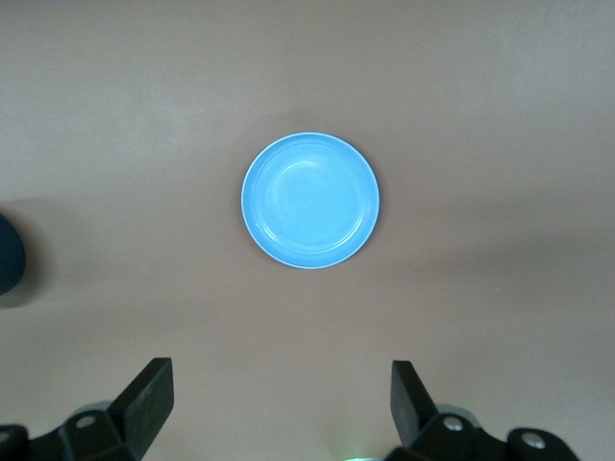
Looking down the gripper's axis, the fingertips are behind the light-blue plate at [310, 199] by 0.397 m.
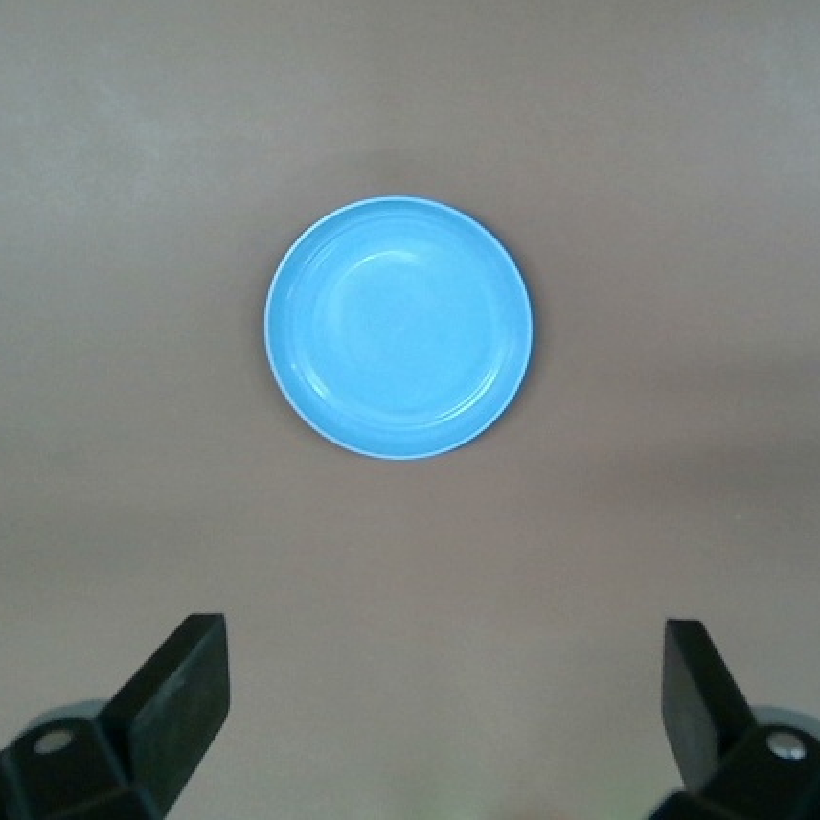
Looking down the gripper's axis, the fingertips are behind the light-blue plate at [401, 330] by 0.415 m.
